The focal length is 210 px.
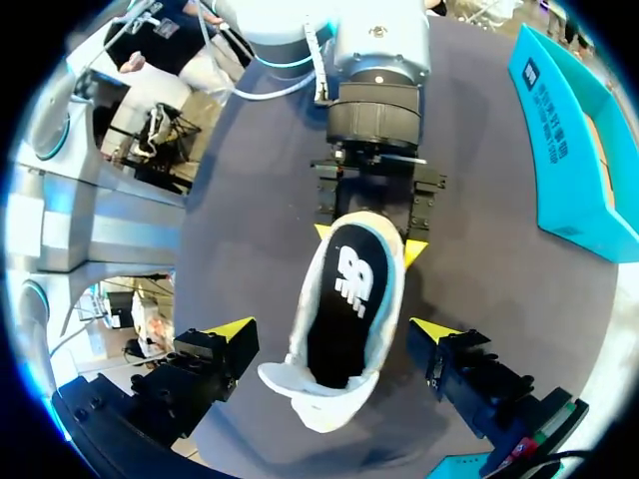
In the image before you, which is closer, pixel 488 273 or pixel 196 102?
pixel 488 273

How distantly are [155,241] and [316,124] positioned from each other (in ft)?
2.09

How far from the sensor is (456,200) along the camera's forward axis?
23.2cm

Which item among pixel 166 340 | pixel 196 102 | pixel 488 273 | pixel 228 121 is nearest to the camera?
pixel 488 273

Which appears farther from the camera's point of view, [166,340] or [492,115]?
[166,340]

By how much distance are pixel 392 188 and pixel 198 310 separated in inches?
16.30

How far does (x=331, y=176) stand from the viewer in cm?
20.2

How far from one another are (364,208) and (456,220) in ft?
0.40

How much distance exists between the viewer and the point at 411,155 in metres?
0.17

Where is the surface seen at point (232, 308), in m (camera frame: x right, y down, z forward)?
(-0.173, 0.108, 0.317)

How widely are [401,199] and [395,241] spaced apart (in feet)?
0.37

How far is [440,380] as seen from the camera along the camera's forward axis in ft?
0.21

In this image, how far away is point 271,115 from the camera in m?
0.33

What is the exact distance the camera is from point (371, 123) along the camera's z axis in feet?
0.35

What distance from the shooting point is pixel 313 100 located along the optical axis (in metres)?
0.31

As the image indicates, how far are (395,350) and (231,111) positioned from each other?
0.56 metres

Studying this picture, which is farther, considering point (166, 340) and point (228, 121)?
point (166, 340)

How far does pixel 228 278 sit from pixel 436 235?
0.33m

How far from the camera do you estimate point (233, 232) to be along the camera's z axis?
12.87 inches

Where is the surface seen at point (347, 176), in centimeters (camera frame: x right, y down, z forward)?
(1.9, -9.5, 27.6)

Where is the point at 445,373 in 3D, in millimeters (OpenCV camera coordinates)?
(43, 50, 62)

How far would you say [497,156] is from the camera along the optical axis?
0.21 metres

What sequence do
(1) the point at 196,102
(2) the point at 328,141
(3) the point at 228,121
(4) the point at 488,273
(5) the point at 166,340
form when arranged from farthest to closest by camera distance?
1. (1) the point at 196,102
2. (5) the point at 166,340
3. (3) the point at 228,121
4. (4) the point at 488,273
5. (2) the point at 328,141
